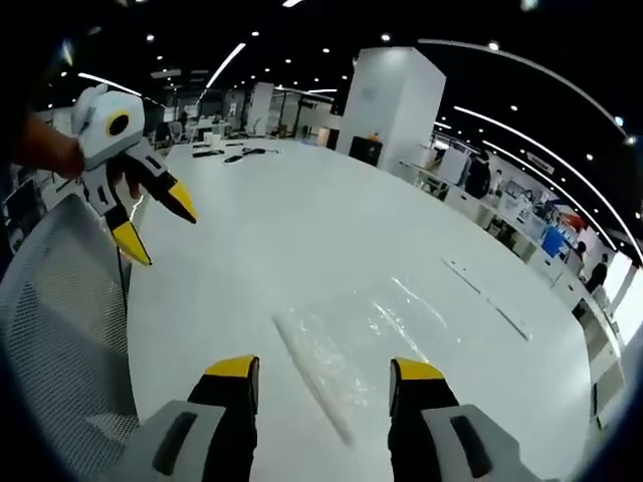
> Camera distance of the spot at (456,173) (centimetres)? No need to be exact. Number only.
190
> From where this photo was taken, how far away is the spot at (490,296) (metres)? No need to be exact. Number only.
0.38
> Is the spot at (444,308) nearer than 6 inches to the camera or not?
no
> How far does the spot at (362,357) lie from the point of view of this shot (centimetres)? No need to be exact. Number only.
22
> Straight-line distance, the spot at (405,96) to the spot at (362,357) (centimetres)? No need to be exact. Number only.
291
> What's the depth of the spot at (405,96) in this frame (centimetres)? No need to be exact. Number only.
192
